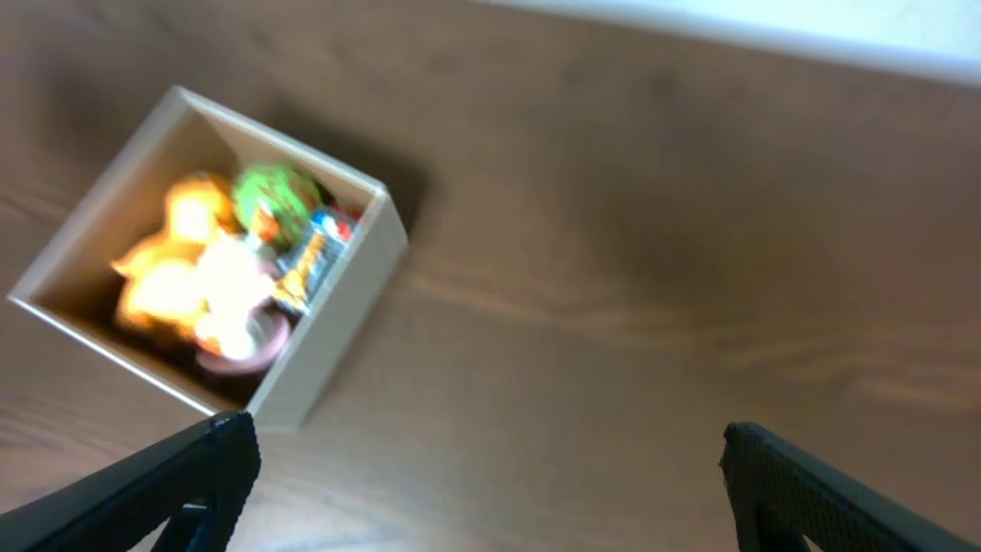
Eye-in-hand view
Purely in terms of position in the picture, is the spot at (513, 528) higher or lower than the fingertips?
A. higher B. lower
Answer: B
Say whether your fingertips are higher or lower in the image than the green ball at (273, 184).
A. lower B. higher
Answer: A
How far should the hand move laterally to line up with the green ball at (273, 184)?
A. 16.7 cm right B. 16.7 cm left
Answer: B
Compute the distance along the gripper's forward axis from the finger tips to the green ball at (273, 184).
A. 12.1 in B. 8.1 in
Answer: A
